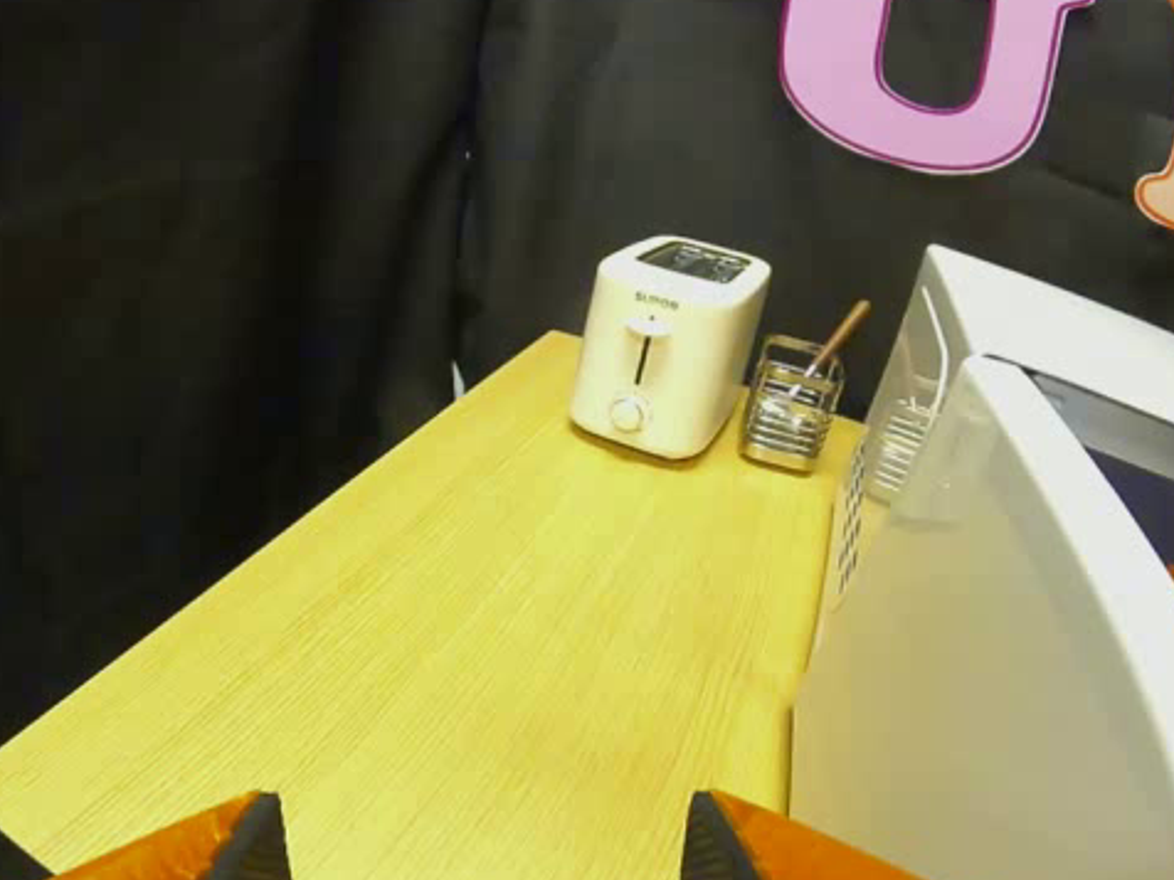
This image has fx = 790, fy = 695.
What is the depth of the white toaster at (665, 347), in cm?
62.3
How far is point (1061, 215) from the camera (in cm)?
57.6
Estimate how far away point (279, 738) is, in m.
0.345
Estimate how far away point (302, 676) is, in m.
0.382
